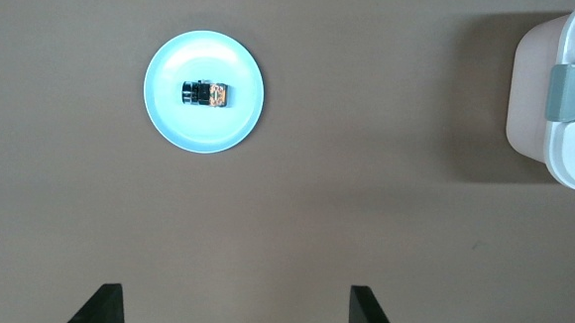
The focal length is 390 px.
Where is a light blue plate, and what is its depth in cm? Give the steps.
Location: (205, 55)
Endpoints: (203, 31), (203, 153)
Size in the image = 153 - 31 = 122 px
True size ≈ 18.4 cm
Depth = focal length * true size / size in the image = 390 * 18.4 / 122 = 58.8 cm
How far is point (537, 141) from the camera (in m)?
0.496
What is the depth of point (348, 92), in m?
0.593
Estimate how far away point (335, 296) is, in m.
0.665
